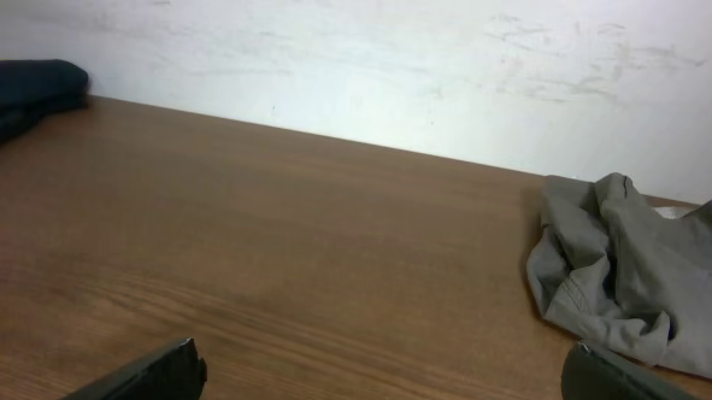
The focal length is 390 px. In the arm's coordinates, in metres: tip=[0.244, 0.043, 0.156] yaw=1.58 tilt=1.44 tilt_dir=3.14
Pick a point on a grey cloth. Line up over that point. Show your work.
Grey cloth: pixel (652, 282)
Where the gripper would land: below the image
Offset right in the image ≈ 0.222 m
Offset up in the image ≈ 0.172 m
Image right, in the arm's axes = (cos(yaw), sin(yaw)) = (cos(1.58), sin(1.58)) = (-0.009, 1.000)
Image up, in the arm's axes = (-sin(yaw), cos(yaw)) = (-1.000, -0.009)
Move = offset right · image right + offset up · image up = 0.222 · (-0.009, 1.000) + 0.172 · (-1.000, -0.009) = (-0.174, 0.220) m
New position = tip + move = (0.244, 0.043) + (-0.174, 0.220) = (0.070, 0.263) m
Distance to move = √((-0.174)² + 0.220²) = 0.280 m
Already lined up (within 0.02 m)? 0.280 ≥ 0.02, so no
